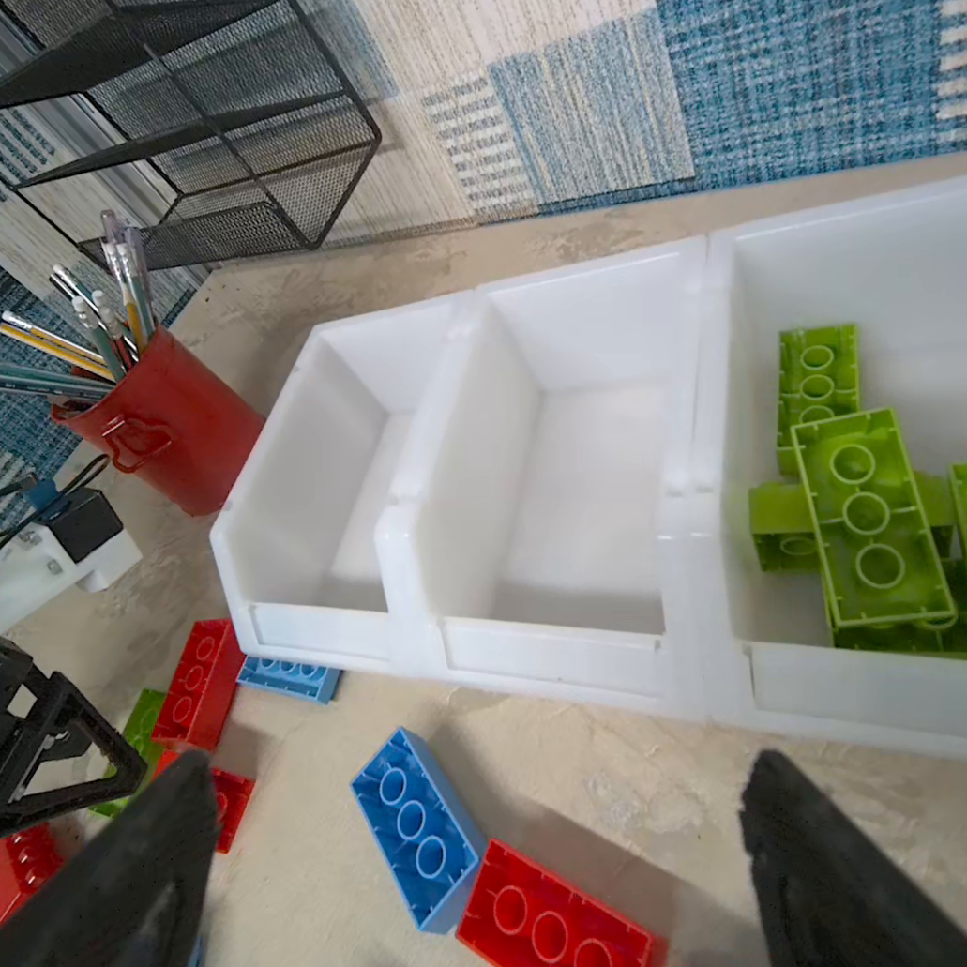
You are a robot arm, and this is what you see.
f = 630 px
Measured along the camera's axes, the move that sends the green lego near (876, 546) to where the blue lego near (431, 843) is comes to 14.6 centimeters to the left, 11.6 centimeters down and 4.4 centimeters forward.
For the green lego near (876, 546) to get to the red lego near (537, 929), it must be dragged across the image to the left.
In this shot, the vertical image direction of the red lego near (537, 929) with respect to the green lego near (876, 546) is down.
